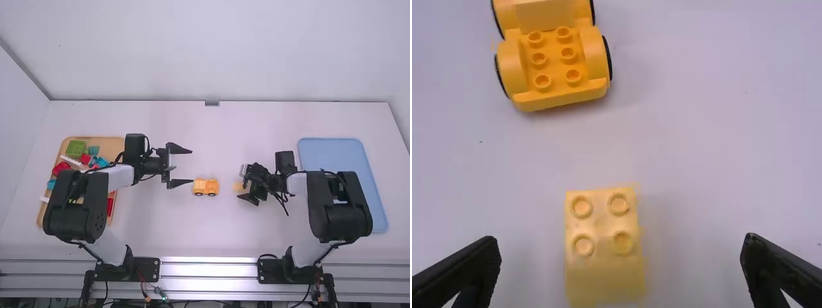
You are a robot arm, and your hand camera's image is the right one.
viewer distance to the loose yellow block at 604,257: 10.1 cm
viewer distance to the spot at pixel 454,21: 17.8 cm
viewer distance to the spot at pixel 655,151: 14.2 cm
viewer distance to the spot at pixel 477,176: 13.5 cm
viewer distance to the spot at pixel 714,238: 12.5 cm
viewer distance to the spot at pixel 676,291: 11.6 cm
